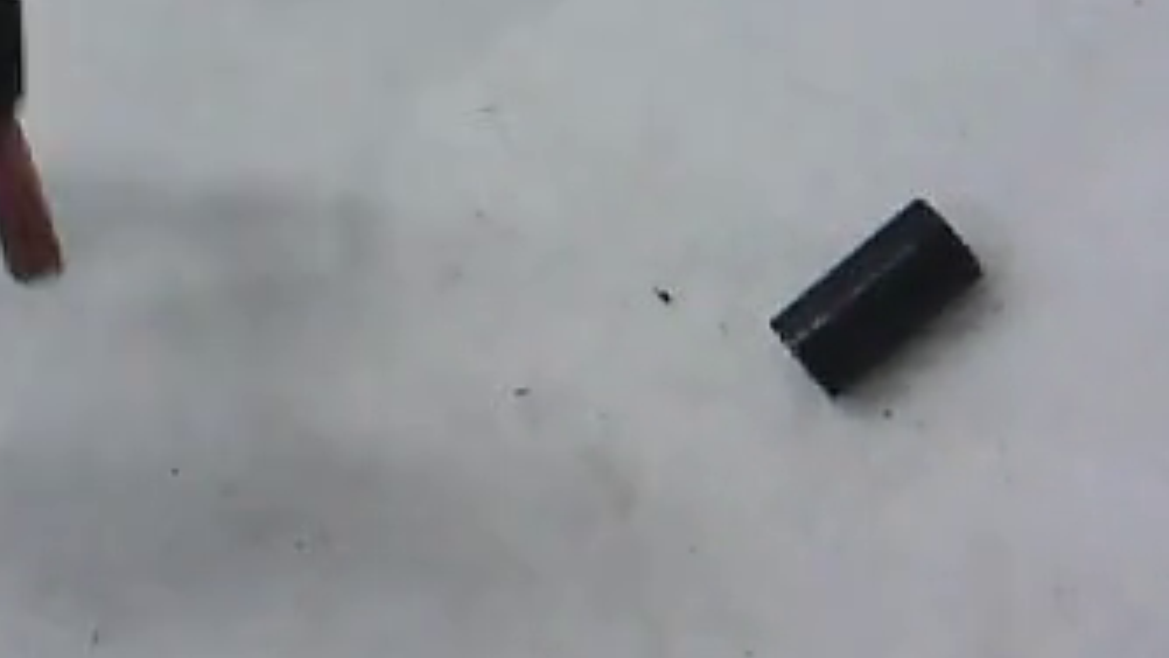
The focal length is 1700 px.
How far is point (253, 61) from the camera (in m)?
0.37
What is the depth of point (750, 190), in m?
0.31
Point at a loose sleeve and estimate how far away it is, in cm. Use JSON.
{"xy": [876, 292], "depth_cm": 28.0}
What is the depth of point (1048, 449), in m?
0.28
